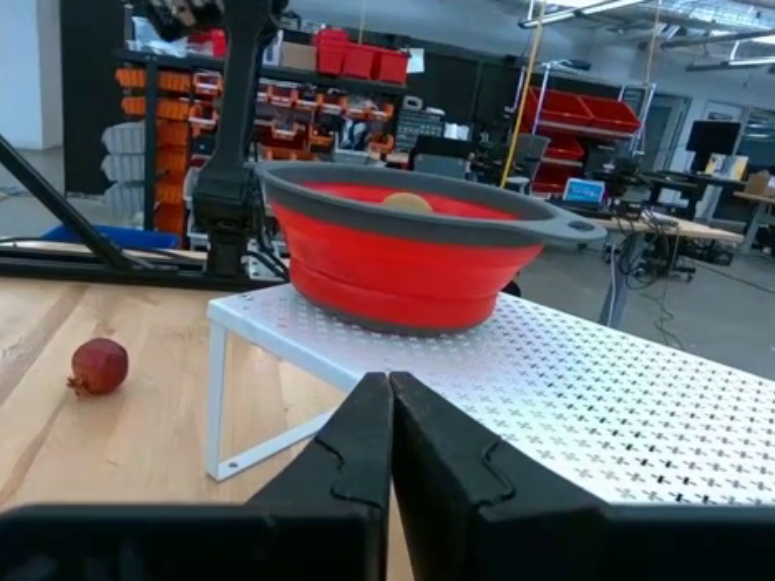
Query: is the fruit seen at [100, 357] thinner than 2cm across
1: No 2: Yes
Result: 1
